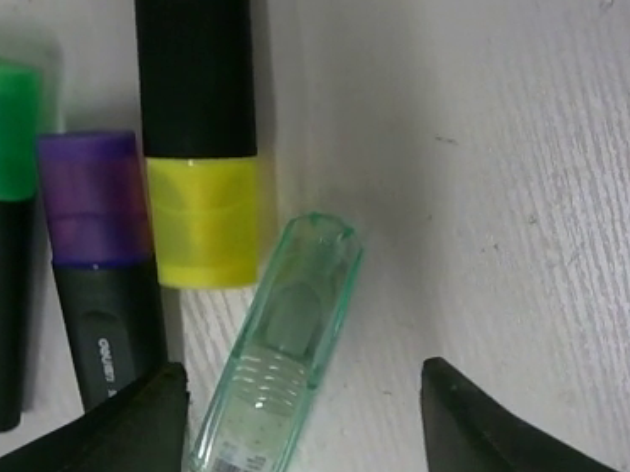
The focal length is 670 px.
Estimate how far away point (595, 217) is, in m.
0.160
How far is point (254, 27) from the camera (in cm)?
15.6
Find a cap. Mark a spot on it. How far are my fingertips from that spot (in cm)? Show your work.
Where the fingertips would meet: pixel (303, 374), depth ~ 14.9 cm
Cap: pixel (92, 176), depth ~ 16.1 cm
Ahead = object depth - fingertip depth = 16.1 - 14.9 = 1.2 cm
Right of the fingertips ~ -5.1 cm
Down from the fingertips ~ -4.6 cm
Straight-line distance = sqrt(ahead**2 + right**2 + down**2) = sqrt(1.2**2 + (-5.1)**2 + (-4.6)**2) = 7.0 cm
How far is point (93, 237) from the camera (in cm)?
16.5
